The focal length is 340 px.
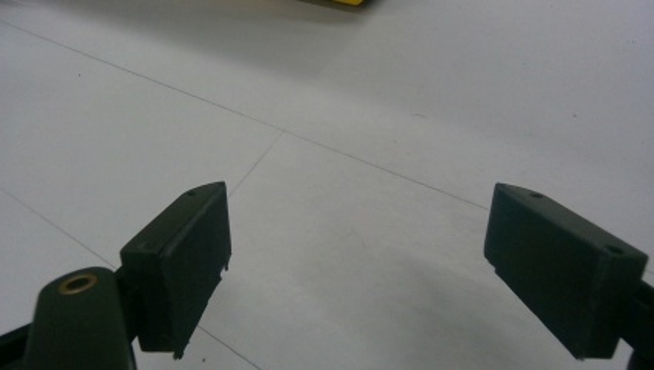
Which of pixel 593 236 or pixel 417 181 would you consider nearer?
pixel 593 236

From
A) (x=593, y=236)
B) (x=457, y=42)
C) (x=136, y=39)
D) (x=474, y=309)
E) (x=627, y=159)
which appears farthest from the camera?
(x=136, y=39)

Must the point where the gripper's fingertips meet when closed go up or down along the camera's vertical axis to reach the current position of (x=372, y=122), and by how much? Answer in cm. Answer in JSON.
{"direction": "up", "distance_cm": 3.9}

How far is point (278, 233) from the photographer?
0.140 m

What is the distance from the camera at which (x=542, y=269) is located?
0.241ft

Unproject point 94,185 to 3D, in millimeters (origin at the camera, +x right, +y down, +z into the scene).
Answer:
(-112, 1, 161)

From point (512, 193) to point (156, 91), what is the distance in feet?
0.639

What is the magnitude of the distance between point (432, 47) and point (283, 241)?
152 millimetres

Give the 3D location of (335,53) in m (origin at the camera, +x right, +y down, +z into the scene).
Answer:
(0.006, -0.082, 0.208)

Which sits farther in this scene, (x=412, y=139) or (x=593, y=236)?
(x=412, y=139)

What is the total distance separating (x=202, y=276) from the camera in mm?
81

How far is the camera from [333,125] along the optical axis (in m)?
0.173

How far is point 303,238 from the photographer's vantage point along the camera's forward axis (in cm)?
13.9

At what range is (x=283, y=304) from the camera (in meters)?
0.124

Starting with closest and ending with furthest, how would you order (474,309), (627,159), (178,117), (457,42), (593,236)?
(593,236) → (474,309) → (627,159) → (178,117) → (457,42)

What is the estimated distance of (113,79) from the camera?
207 mm

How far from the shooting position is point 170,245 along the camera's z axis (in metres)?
0.066

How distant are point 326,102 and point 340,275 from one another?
0.317 ft

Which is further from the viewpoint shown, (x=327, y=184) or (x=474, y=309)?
(x=327, y=184)

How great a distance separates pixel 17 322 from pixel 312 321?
0.351 ft

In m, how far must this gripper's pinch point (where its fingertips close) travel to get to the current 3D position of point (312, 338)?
0.049

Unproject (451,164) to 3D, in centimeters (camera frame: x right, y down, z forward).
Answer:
(5.8, -0.9, 15.5)

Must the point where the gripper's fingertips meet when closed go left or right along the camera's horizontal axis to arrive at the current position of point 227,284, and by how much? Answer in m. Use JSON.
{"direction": "left", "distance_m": 0.047}

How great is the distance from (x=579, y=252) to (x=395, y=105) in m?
0.128

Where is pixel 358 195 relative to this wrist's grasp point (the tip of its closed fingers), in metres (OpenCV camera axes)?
(0.005, -0.002, 0.036)

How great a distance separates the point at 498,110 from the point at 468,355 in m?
0.121

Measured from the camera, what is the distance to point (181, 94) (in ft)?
0.637
